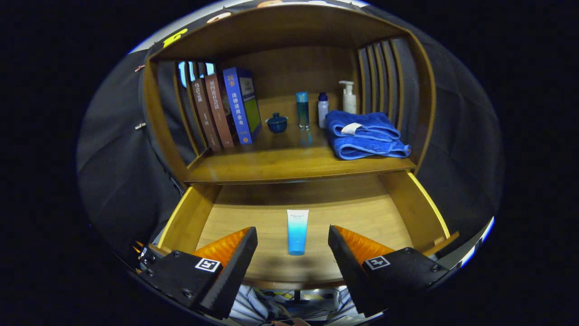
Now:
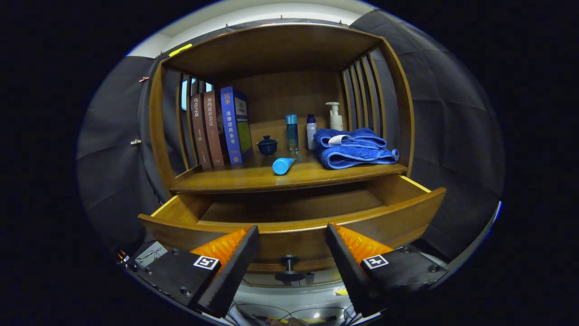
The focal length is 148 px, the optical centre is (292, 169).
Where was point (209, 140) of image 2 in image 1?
[216, 123]
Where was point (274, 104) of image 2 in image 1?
[283, 80]
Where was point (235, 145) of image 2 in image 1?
[244, 126]
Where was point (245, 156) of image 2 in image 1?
[254, 135]
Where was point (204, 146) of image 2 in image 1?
[211, 130]
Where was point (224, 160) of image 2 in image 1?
[234, 141]
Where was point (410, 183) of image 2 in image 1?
[416, 185]
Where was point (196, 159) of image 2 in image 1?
[204, 141]
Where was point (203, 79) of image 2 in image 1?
[203, 60]
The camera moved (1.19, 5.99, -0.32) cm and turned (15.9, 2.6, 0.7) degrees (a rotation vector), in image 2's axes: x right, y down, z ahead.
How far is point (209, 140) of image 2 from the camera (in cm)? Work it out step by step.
Match in image 1: (216, 123)
Lens distortion: too large to triangulate
Depth ≈ 40.5 cm
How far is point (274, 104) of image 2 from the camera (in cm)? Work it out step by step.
Match in image 1: (283, 80)
Lens distortion: too large to triangulate
Depth ≈ 53.9 cm
